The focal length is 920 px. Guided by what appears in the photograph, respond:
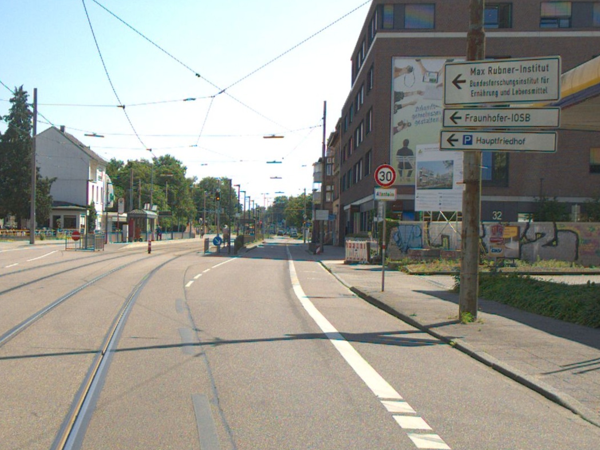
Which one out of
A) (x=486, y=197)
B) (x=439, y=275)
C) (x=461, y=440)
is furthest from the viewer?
(x=486, y=197)

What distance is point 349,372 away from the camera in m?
10.4

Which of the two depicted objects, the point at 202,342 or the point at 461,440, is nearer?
the point at 461,440

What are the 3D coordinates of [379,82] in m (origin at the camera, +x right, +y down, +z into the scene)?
(5.39, -9.34, 64.05)

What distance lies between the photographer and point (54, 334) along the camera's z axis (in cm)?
1313

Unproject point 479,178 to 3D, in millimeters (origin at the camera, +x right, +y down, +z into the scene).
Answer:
(12159, -3030, 63895)

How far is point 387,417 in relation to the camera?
802 cm

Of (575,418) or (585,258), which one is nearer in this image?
(575,418)

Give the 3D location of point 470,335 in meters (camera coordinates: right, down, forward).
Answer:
(2.64, 1.64, 14.59)

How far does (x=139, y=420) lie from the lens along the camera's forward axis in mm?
7386

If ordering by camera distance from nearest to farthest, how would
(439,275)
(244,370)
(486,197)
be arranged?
(244,370), (439,275), (486,197)

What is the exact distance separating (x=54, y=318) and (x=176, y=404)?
7.97 metres

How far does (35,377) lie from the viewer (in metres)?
9.21

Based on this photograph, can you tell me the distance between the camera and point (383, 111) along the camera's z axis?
64.0m

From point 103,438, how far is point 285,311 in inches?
483

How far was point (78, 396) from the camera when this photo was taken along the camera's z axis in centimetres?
829

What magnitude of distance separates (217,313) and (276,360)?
633cm

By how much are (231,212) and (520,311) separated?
43028 millimetres

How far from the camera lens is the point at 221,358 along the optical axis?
11.1m

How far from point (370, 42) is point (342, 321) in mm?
56336

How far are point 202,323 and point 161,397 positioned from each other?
680cm

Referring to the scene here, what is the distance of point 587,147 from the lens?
63.1m
